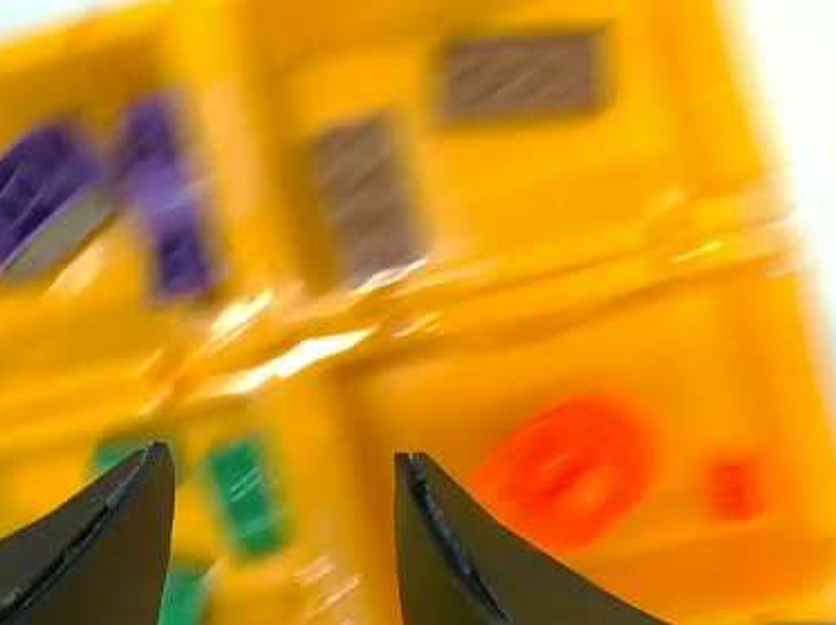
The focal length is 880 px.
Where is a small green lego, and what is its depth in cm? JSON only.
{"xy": [240, 480], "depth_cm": 33.2}
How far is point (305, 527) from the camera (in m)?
0.271
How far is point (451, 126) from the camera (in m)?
0.337
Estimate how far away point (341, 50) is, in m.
0.340
